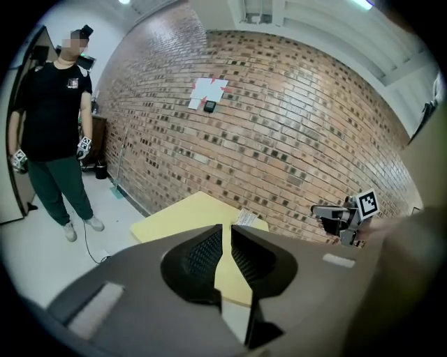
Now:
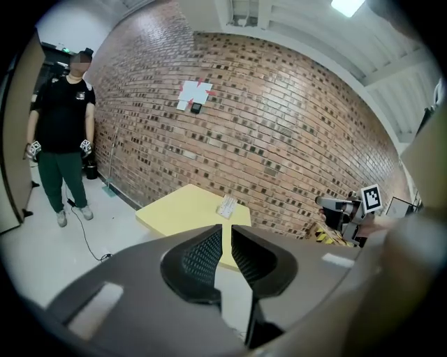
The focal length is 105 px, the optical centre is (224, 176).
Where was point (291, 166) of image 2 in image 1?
[318, 175]
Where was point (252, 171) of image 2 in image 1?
[273, 179]
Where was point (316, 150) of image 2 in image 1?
[344, 156]
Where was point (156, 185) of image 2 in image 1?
[163, 191]
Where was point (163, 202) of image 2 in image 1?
[166, 214]
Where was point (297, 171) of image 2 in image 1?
[324, 180]
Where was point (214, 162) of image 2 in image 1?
[228, 167]
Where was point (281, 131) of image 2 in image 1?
[307, 133]
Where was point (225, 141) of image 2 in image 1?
[242, 144]
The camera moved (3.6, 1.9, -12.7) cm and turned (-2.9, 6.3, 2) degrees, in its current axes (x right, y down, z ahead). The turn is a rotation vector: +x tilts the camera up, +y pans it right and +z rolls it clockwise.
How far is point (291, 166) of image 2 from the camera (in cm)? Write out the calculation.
Match in image 1: (318, 175)
Lens distortion: too large to triangulate
Depth by eye ≈ 83.1 cm
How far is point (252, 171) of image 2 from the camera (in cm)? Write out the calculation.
Match in image 1: (273, 179)
Lens distortion: small
Corrected for the turn = (273, 179) rotated by (2.9, -6.3, -2) degrees = (260, 172)
Shift in x = 260 − 252 = 8 px, too small to triangulate
Depth by eye ≈ 88.7 cm
